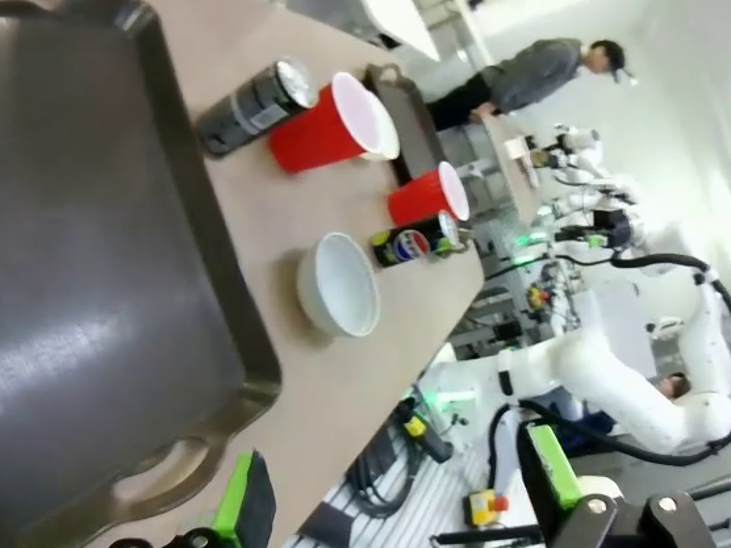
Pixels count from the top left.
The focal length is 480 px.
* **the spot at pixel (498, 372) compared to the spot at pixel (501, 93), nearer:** the spot at pixel (498, 372)
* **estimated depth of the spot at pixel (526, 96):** 7.8 feet
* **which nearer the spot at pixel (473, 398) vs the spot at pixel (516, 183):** the spot at pixel (473, 398)
